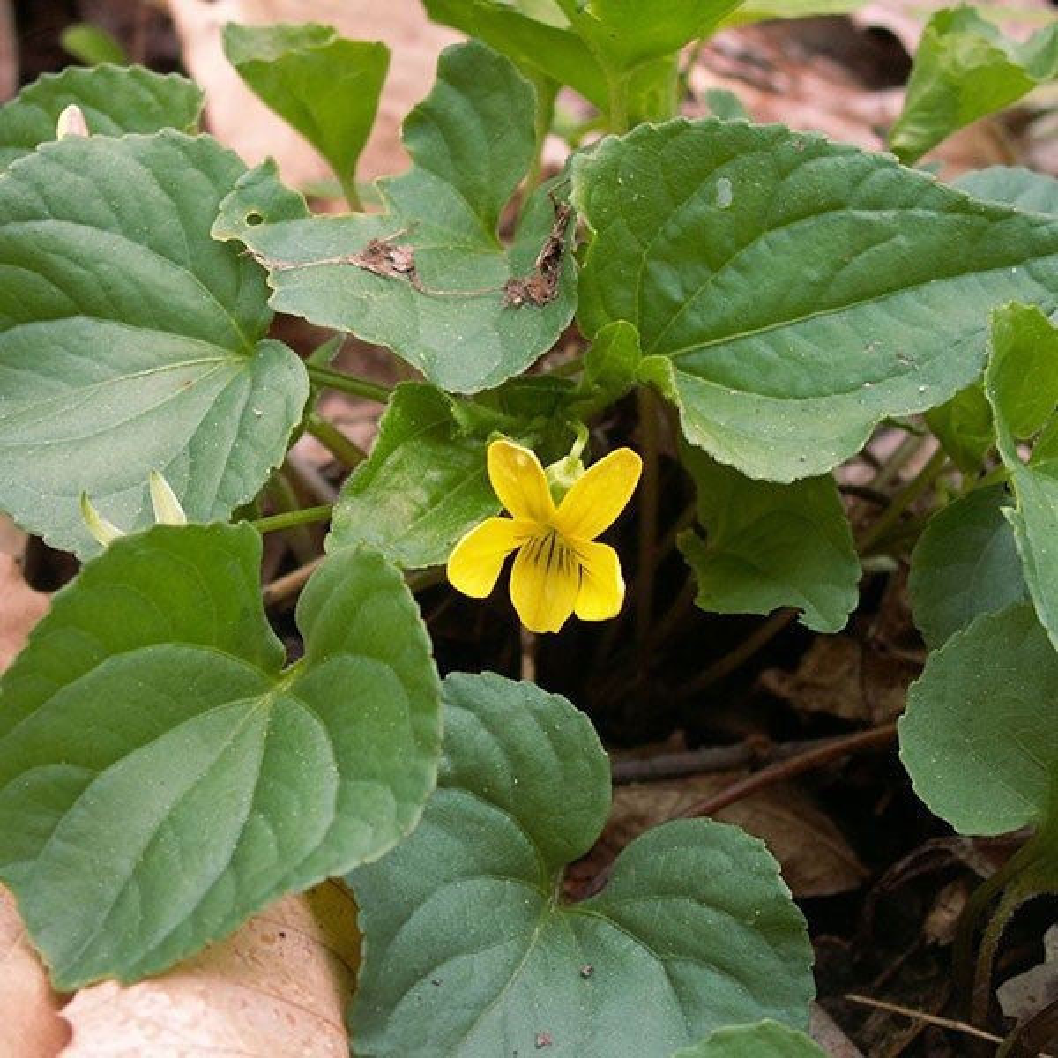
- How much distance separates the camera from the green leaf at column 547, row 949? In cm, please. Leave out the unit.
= 23.9
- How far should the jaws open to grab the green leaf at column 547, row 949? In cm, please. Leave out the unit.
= 5.0
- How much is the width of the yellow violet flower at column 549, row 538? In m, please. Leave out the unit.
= 0.021
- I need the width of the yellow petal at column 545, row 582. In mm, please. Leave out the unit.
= 8
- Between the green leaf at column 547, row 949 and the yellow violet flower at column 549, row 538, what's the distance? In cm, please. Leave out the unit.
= 4.6
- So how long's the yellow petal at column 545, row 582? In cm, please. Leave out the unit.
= 1.1
